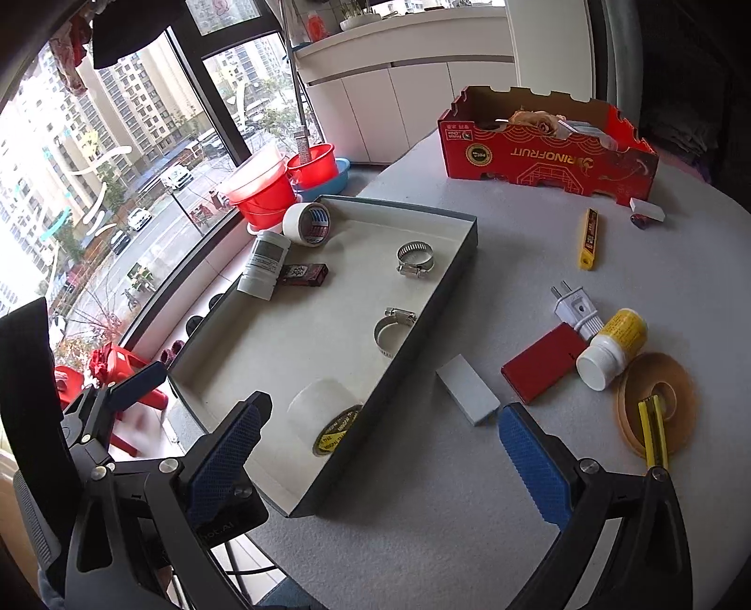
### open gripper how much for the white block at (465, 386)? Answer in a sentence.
Width-wise, the white block at (465, 386) comes in at 2.4 cm.

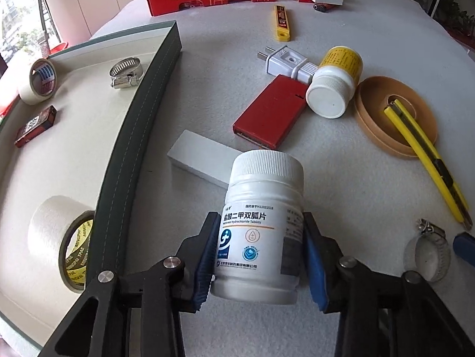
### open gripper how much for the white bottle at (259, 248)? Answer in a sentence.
Width-wise, the white bottle at (259, 248) comes in at 3.5 cm.

